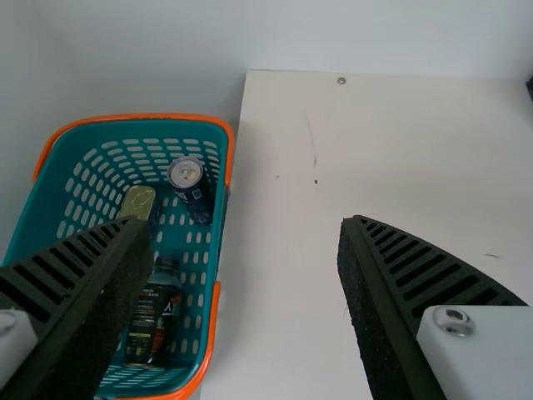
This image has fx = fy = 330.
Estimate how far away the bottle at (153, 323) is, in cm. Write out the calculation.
Physical size: about 16.1 cm
Endpoints: (145, 367), (166, 258)
Apparent size = sqrt((166 - 145)^2 + (367 - 258)^2) = 111 px
Depth = focal length * physical size / apparent size = 330 * 16.1 / 111 = 47.9 cm
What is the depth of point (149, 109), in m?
0.711
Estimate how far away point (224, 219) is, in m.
0.468
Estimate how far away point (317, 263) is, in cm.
43.7
